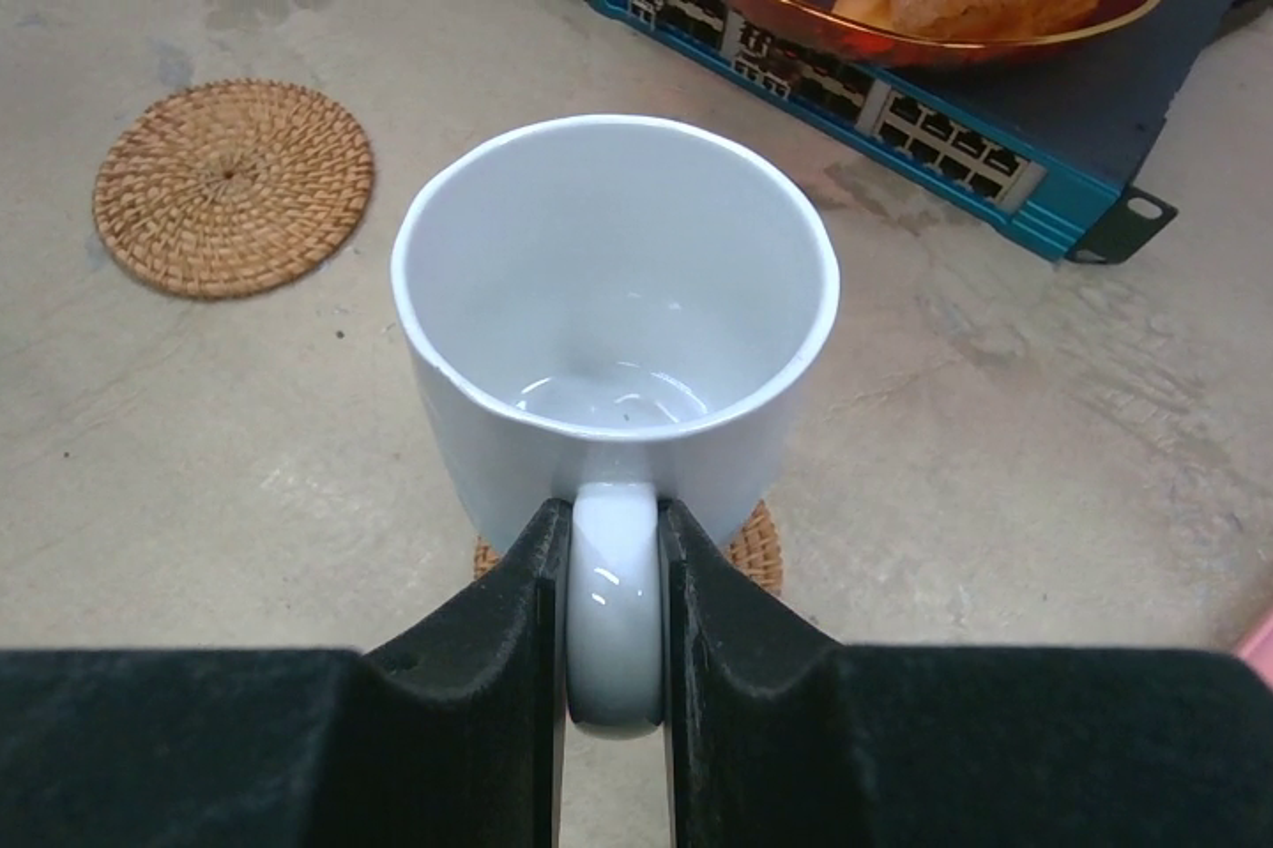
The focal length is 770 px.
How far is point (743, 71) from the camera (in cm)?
33.0
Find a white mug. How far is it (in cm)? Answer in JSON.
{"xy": [616, 260], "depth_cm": 19.0}
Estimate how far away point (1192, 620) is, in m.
0.255
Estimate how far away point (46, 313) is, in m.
0.281
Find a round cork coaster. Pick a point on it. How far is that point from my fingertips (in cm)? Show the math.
Where the fingertips would meet: at (614, 515), depth ≈ 15.0 cm
Round cork coaster: at (236, 175), depth ≈ 30.3 cm
Forward = object depth - fingertip depth = 30.3 - 15.0 = 15.3 cm
Right of the fingertips ≈ -15.2 cm
Down from the fingertips ≈ -11.9 cm
Straight-line distance = √(forward² + right² + down²) = √(15.3² + (-15.2)² + (-11.9)²) = 24.6 cm
